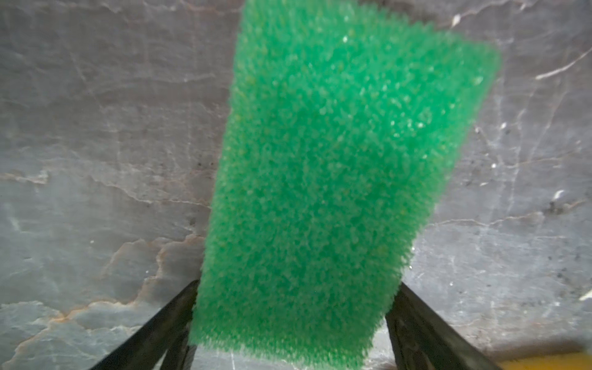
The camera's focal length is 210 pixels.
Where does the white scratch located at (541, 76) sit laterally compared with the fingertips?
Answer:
Estimate: 9.0 cm right.
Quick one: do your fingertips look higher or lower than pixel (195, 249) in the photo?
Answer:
In the photo, the fingertips appear lower than pixel (195, 249).
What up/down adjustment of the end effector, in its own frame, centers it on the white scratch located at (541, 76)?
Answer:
Move the gripper 8.4 cm up.
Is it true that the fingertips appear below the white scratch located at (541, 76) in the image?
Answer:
Yes.
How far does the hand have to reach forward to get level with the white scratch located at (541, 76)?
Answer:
2.0 cm more.
